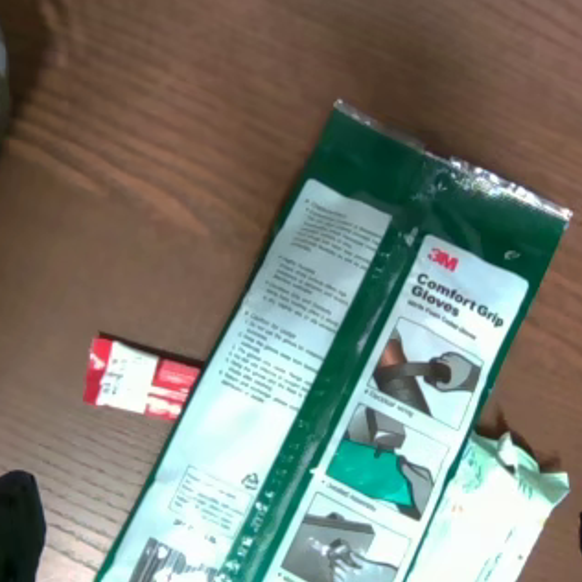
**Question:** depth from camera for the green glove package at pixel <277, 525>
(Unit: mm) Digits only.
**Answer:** 284

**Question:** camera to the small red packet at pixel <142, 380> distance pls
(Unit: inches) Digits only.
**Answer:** 12.0

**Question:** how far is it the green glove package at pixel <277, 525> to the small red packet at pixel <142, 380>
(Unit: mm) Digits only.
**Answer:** 98

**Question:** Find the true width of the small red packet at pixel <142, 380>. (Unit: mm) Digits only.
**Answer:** 31

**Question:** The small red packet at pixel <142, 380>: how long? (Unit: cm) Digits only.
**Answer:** 5.2

